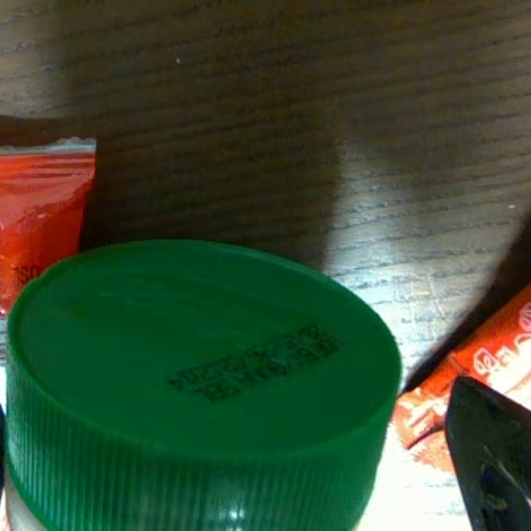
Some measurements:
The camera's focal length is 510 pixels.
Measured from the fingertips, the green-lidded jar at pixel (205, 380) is 2.7cm away.
